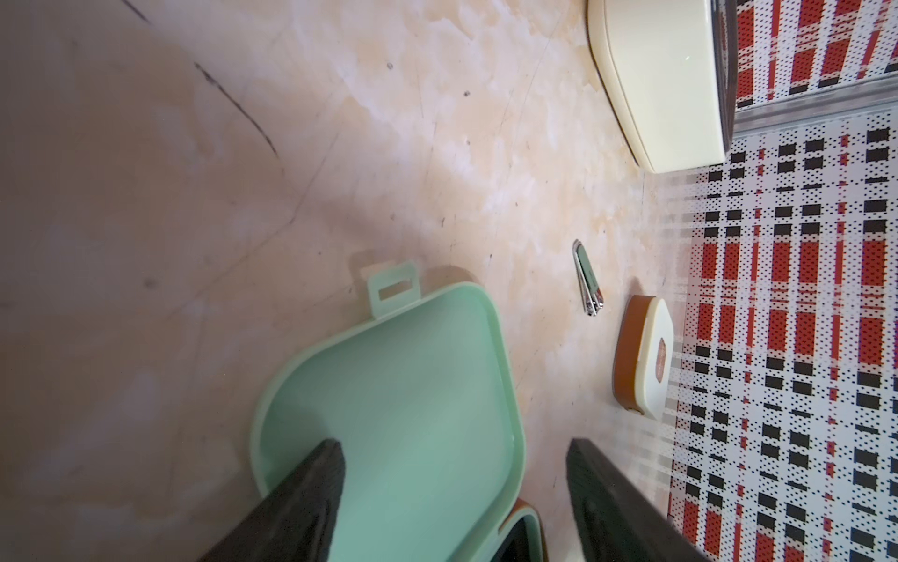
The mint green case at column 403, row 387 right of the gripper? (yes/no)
No
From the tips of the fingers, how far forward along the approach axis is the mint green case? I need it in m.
0.027 metres
